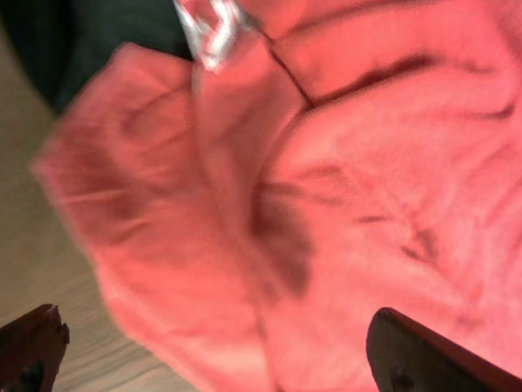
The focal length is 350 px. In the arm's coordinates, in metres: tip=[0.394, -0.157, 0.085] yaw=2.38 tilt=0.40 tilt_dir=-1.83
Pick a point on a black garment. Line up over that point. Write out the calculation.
Black garment: pixel (67, 33)
Where the gripper would land: (248, 255)
Offset right in the picture ≈ -0.095 m
Offset up in the picture ≈ 0.111 m
Picture right, in the arm's axes = (cos(yaw), sin(yaw)) = (cos(2.38), sin(2.38)) = (-0.724, 0.690)
Picture up, in the arm's axes = (-sin(yaw), cos(yaw)) = (-0.690, -0.724)
Move = offset right × picture right + offset up × picture up = -0.095 × (-0.724, 0.690) + 0.111 × (-0.690, -0.724) = (-0.008, -0.146) m
New position = tip + move = (0.394, -0.157) + (-0.008, -0.146) = (0.386, -0.303) m
Distance to move = √((-0.008)² + (-0.146)²) = 0.146 m
Lined up before moving (within 0.02 m)? 0.146 ≥ 0.02, so no
